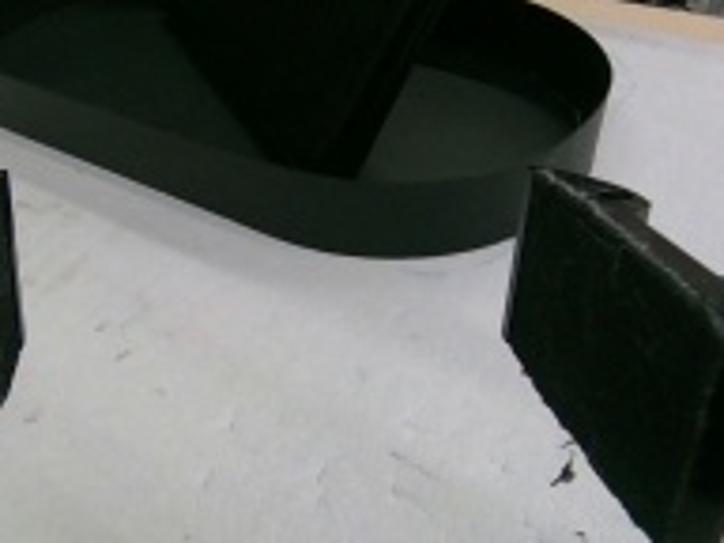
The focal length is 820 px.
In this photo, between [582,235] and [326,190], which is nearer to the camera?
[582,235]

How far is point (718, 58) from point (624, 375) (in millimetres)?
328

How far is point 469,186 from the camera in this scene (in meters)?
0.257

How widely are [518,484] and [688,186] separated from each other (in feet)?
0.480

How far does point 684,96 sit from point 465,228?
0.140 meters

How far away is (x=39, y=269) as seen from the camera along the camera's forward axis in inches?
10.42

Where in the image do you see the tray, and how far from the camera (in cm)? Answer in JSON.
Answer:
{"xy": [382, 205], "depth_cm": 25.8}

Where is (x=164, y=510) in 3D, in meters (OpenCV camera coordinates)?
(-0.049, 0.059, 0.197)

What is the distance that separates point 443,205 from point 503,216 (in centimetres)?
2.4

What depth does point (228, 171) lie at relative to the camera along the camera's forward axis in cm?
27.0

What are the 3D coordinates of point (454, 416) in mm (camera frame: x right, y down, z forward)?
(23, 38, 223)

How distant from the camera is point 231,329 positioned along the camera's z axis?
9.67 inches

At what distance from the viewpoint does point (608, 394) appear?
0.313 feet

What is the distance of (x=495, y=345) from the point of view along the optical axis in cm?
24.4

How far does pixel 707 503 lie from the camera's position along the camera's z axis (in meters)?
0.085

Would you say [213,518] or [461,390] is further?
[461,390]

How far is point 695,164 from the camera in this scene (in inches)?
12.50

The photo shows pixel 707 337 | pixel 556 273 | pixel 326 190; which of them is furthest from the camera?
pixel 326 190
